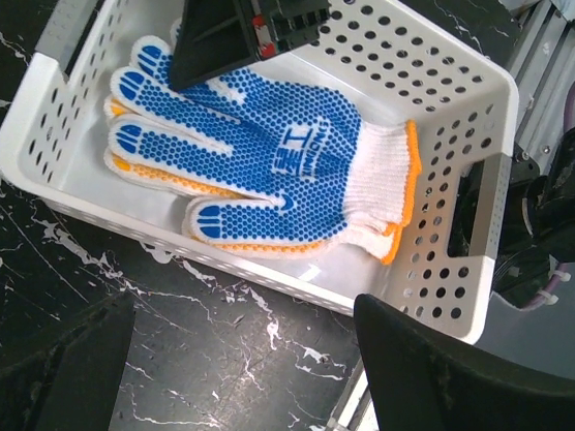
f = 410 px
Quick one: lateral offset from the jaws to the basket at (x=403, y=69) (meters)?

Right by 0.124 m

hmm, the blue-dotted glove at (x=328, y=176)... left of my hand or right?

Right

what's the forward distance to the basket at (x=403, y=69) from the fingertips along the tool axis
Answer in meters.

Around 0.235 m

Moving forward 0.2 m along where it's aimed, does the hand stay short of the blue-dotted glove at (x=328, y=176)?

No

